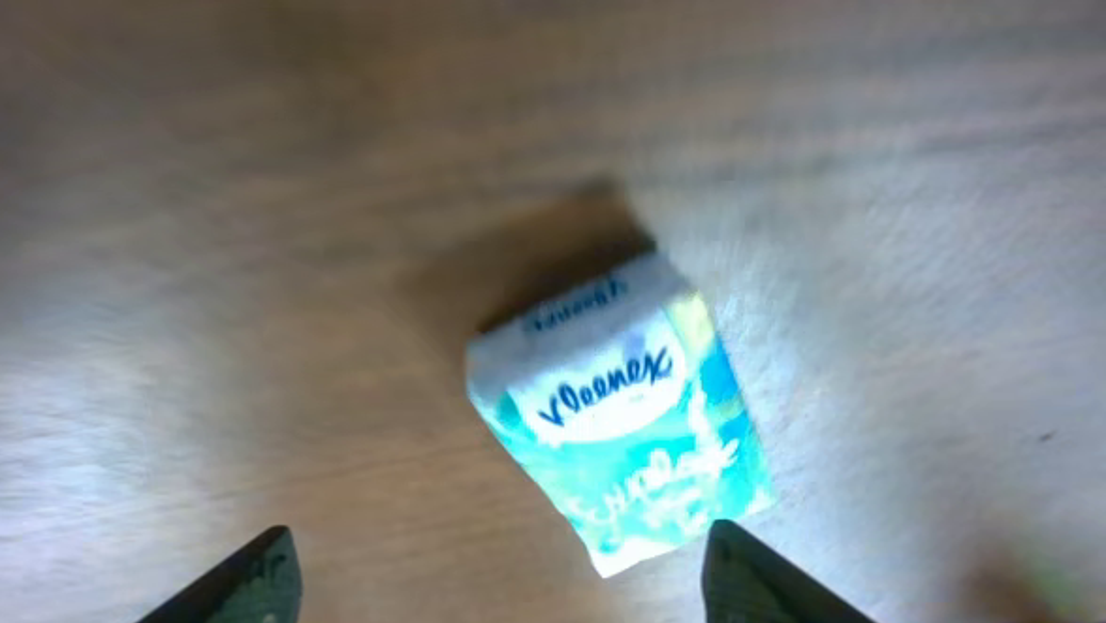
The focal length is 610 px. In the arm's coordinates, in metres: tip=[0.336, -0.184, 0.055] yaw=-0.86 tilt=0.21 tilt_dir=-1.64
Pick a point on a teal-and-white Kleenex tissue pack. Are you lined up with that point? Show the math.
Teal-and-white Kleenex tissue pack: at (602, 386)
Where the gripper would land: (469, 375)
Error right in the image: about 0.026 m
Error up in the image: about 0.003 m
Image right, in the arm's axes = (cos(yaw), sin(yaw)) = (cos(-0.86), sin(-0.86)) = (0.652, -0.758)
Image up, in the arm's axes = (-sin(yaw), cos(yaw)) = (0.758, 0.652)
Move = error right * image right + error up * image up = 0.026 * (0.652, -0.758) + 0.003 * (0.758, 0.652) = (0.019, -0.018) m
New position = tip + move = (0.336, -0.184) + (0.019, -0.018) = (0.355, -0.202) m
Distance to move = sqrt(0.019^2 + (-0.018)^2) = 0.026 m
Lined up (within 0.02 m)? 0.026 >= 0.02, so no
